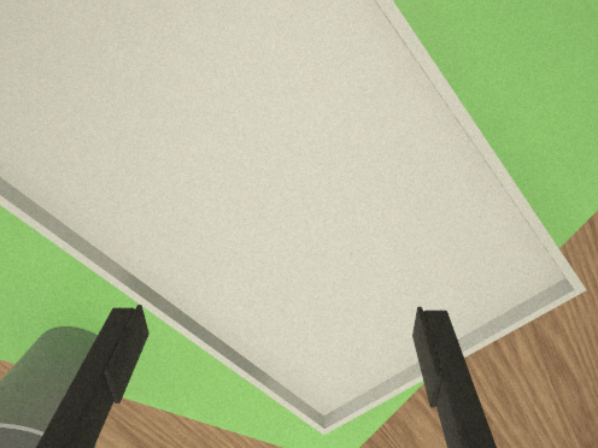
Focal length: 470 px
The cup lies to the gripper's left.
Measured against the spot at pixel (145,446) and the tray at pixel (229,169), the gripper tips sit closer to the tray.
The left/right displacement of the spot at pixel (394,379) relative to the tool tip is 6.4 cm to the right.
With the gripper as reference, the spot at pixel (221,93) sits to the left.
